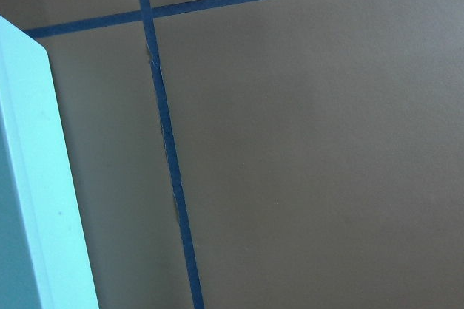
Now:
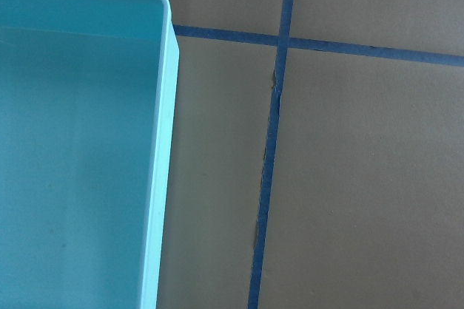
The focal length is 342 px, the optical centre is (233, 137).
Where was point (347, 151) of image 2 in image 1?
[240, 102]
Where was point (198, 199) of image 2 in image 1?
[109, 190]
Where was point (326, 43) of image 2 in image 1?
[189, 4]
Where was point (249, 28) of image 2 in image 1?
[110, 10]
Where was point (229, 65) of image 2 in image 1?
[101, 51]
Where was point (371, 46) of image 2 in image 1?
out of view
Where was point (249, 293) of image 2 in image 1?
[187, 267]
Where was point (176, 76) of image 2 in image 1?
[50, 77]
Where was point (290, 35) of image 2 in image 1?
[152, 6]
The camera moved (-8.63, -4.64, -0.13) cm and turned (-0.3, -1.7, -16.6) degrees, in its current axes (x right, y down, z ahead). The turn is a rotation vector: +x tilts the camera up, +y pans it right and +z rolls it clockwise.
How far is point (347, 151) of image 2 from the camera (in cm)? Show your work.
Same point in image 1: (240, 102)
Lens distortion: small
With the camera's turn undone = (240, 102) rotated by (0.3, 1.7, 16.6) degrees = (260, 105)
Shift in x = 260 − 347 = -87 px
Pixels from centre = 260 − 233 = 27 px
Depth = (focal length × move right − pixels from centre × move ahead) ÷ shift = (342 × (-8.63) − 27 × (-0.13)) ÷ (-87) = (-2951.46 − (-3.51)) ÷ (-87) = -2947.95 ÷ (-87) = 33.9 cm
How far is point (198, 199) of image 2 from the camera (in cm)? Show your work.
Same point in image 1: (109, 190)
Lens distortion: small
With the camera's turn undone = (109, 190) rotated by (0.3, 1.7, 16.6) degrees = (111, 152)
Shift in x = 111 − 198 = -87 px
Pixels from centre = 111 − 233 = -122 px
Depth = (focal length × move right − pixels from centre × move ahead) ÷ shift = (342 × (-8.63) − (-122) × (-0.13)) ÷ (-87) = (-2951.46 − 15.86) ÷ (-87) = -2967.32 ÷ (-87) = 34.1 cm
